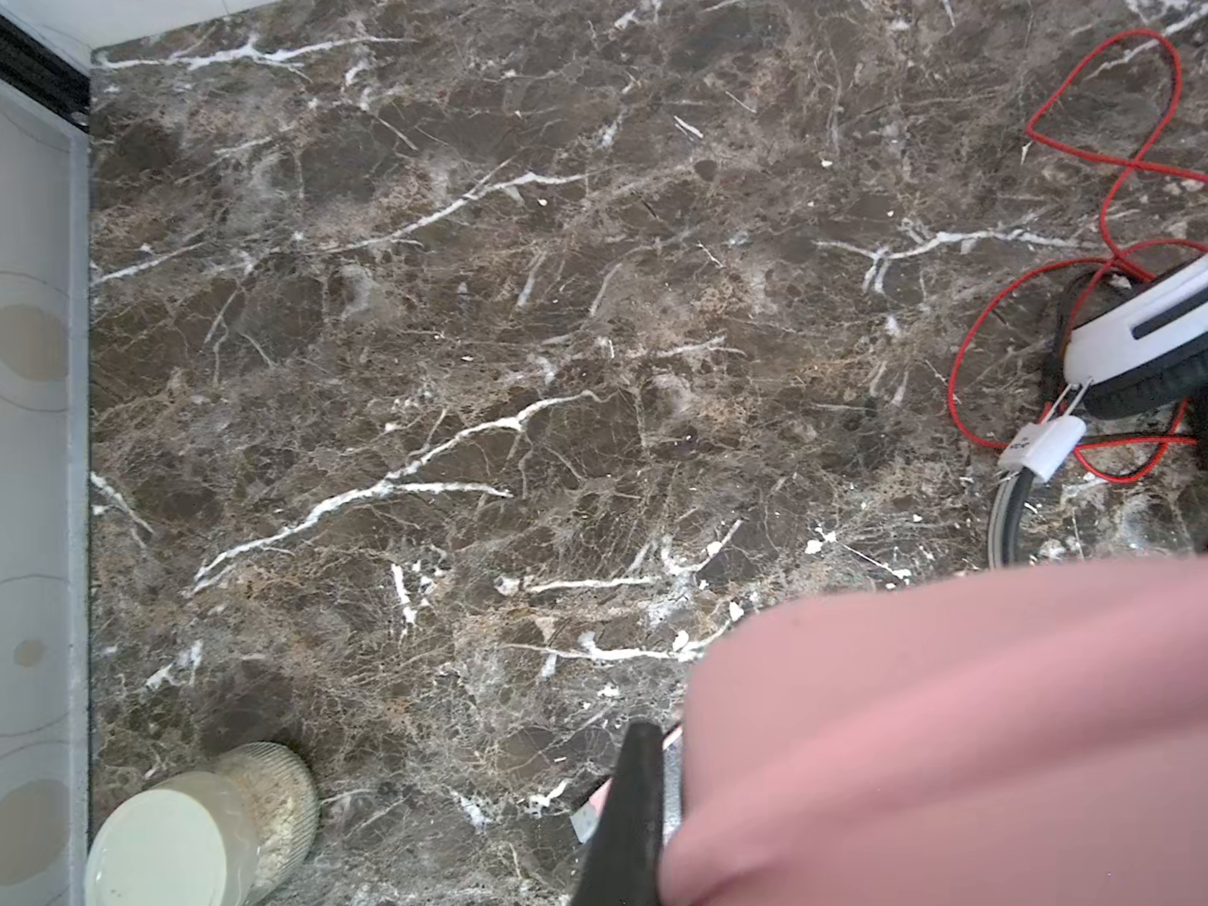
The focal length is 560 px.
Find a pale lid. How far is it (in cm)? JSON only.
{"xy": [162, 873], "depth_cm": 28.6}
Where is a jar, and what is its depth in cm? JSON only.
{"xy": [211, 835], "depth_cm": 28.7}
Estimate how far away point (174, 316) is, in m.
0.420
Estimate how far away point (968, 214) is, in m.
0.384
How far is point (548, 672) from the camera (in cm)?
35.8
